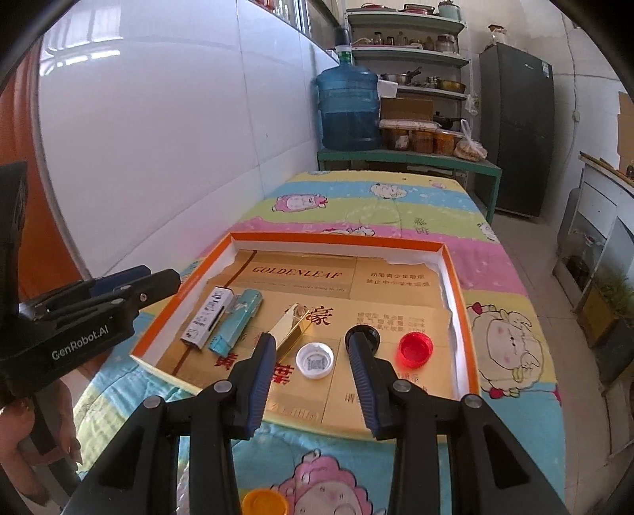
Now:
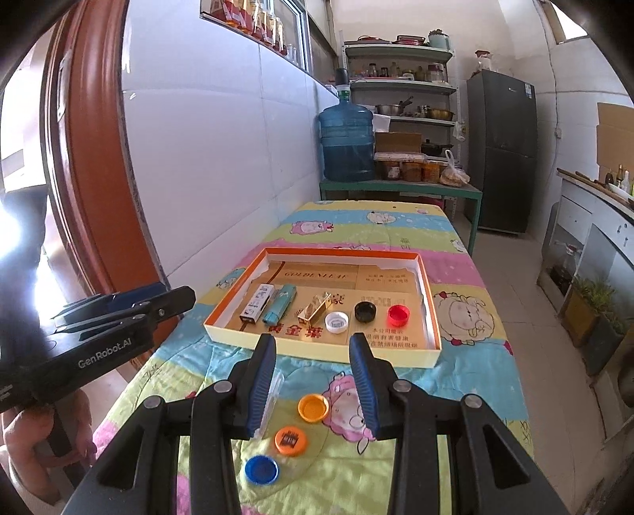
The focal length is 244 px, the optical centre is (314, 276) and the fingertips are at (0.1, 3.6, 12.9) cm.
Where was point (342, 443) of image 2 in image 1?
out of view
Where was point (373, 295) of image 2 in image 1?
[377, 311]
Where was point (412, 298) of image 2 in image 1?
[435, 316]
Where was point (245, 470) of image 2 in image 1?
out of view
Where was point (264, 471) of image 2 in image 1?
out of view
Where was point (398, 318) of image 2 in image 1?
[413, 354]
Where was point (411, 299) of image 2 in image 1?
[434, 318]
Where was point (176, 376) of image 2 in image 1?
[107, 417]
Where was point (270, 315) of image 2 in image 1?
[218, 341]
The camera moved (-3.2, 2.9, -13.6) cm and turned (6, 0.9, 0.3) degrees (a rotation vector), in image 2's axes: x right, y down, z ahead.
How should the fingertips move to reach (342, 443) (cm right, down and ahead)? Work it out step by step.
Match in image 1: out of view, so can't triangulate
Estimated depth ≈ 19.3 cm
Right of the camera ≈ 2.6 cm
Down from the camera ≈ 15.9 cm
From the fingertips = (right, down, depth) - fingertips = (2.6, 15.9, 19.3) - (0.1, 3.6, 12.9) = (2.5, 12.3, 6.4) cm
Is that point where the fingertips would close? no
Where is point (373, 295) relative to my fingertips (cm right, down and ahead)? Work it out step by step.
Match in image 1: (377, 311)
Lens distortion: small
With the camera's turn undone = (377, 311) rotated by (-6, -0.9, -0.3) degrees = (374, 337)
Disparity in y = 337 - 295 = 42 px
Pixels from centre = 337 - 276 = 61 px
Depth = (focal length * move down - pixels from centre * move ahead) / disparity = (244 * 2.9 - 61 * (-13.6)) / 42 = (707.6 - (-829.6)) / 42 = 1537.2 / 42 = 36.6 cm
Right of the camera ≈ 9.1 cm
Down from the camera ≈ 2.9 cm
From the fingertips = (right, down, depth) - fingertips = (9.1, 2.9, 36.6) - (0.1, 3.6, 12.9) = (9.0, -0.7, 23.7) cm
Is that point where the fingertips would close? no
